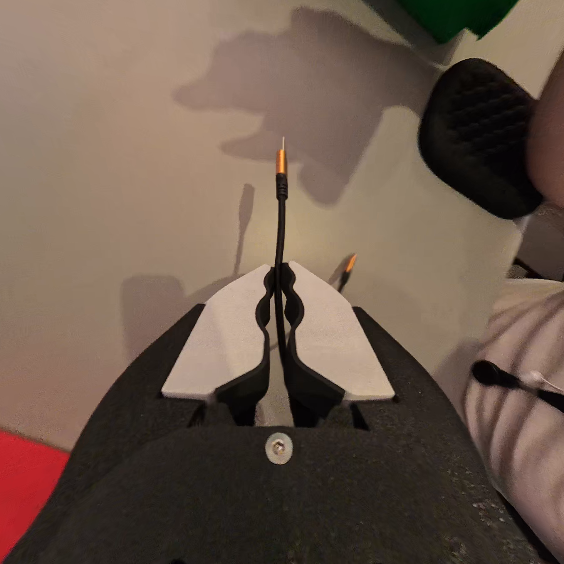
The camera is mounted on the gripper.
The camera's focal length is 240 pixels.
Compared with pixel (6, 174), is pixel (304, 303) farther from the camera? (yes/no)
no
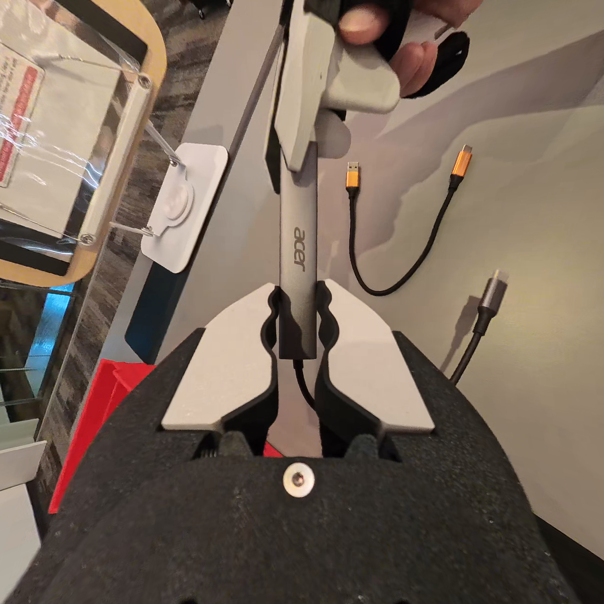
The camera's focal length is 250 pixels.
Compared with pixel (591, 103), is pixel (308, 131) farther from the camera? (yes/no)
no
